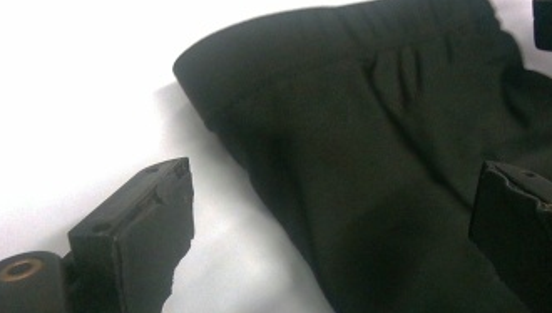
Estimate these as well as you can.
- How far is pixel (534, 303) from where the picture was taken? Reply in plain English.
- The depth of pixel (534, 303) is 6.9 centimetres.
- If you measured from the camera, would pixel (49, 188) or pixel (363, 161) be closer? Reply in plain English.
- For pixel (49, 188) versus pixel (363, 161), closer to the camera is pixel (49, 188).
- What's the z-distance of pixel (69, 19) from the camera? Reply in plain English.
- Along the camera's viewing axis, pixel (69, 19) is 15.1 centimetres out.
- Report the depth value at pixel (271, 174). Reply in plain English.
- Along the camera's viewing axis, pixel (271, 174) is 12.3 centimetres out.
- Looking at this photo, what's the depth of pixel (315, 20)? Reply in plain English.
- Pixel (315, 20) is at a depth of 15.6 centimetres.
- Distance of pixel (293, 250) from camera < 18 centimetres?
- Yes.
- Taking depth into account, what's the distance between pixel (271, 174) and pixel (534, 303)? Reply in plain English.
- A string stretched from pixel (271, 174) to pixel (534, 303) would measure 7.9 centimetres.
